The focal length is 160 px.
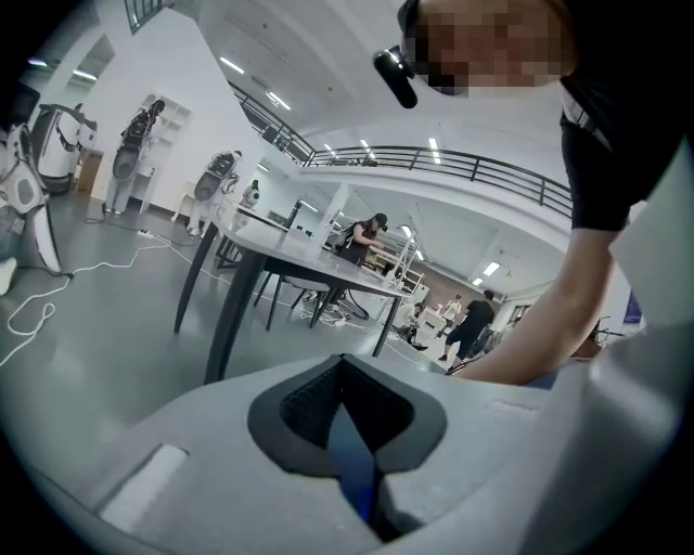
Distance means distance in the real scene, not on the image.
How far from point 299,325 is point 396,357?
1253 millimetres

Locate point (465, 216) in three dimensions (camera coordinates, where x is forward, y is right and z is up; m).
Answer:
(2.493, 2.172, 1.094)

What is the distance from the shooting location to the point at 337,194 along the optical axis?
391.1 centimetres

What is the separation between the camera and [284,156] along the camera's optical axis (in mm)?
4553

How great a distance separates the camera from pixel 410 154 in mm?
3138

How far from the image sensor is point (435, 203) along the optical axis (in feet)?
8.780

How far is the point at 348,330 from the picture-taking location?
1930 millimetres

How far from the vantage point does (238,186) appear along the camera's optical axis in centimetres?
280.1

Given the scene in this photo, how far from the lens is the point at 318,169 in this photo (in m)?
4.480

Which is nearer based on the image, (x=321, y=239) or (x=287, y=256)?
(x=287, y=256)

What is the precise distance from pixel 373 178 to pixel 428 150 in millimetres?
1430

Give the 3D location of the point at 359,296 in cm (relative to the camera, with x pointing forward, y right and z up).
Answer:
(334.4, 27.2, -42.0)

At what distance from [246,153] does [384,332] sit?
13.309ft

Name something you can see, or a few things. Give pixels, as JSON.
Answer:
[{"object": "dark-legged table", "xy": [283, 261]}]

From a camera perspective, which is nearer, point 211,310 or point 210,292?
point 211,310

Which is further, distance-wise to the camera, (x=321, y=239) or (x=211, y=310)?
(x=321, y=239)

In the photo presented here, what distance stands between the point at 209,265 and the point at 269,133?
510.3 cm

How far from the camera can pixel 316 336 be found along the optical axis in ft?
4.739
